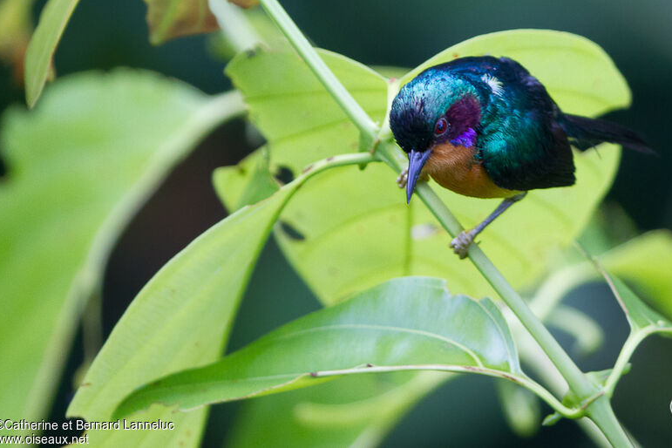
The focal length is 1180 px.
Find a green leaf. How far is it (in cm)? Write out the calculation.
Location: (350, 348)
Edge pixels: (125, 398), (504, 320)
Size in the image = √((504 - 125)² + (398 - 320)²) = 387 px
Actual size ≈ 8.9 cm
Distance = focal length × actual size / size in the image = 1180 × 8.9 / 387 = 27.1 cm
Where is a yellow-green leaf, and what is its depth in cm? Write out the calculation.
Location: (373, 201)
Edge pixels: (223, 180), (616, 159)
Size in the image = √((616 - 223)² + (180 - 159)²) = 394 px
Actual size ≈ 10.8 cm
Distance = focal length × actual size / size in the image = 1180 × 10.8 / 394 = 32.3 cm
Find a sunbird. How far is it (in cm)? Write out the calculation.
Location: (490, 134)
Edge pixels: (390, 123), (653, 152)
Size in the image = √((653 - 390)² + (152 - 123)²) = 265 px
Actual size ≈ 7.5 cm
Distance = focal length × actual size / size in the image = 1180 × 7.5 / 265 = 33.4 cm
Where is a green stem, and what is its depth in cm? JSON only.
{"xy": [395, 159], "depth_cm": 28.0}
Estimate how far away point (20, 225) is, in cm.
39.3
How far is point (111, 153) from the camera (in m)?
0.412
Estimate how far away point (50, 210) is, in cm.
39.6
